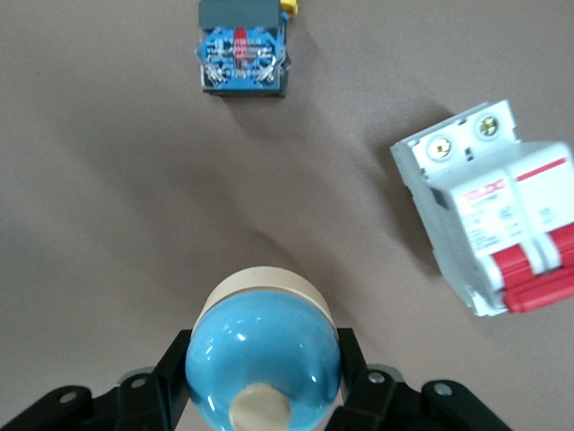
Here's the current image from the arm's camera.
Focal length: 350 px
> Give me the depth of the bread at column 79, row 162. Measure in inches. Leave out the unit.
Not in frame
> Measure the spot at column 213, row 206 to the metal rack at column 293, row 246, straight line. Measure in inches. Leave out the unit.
Not in the image
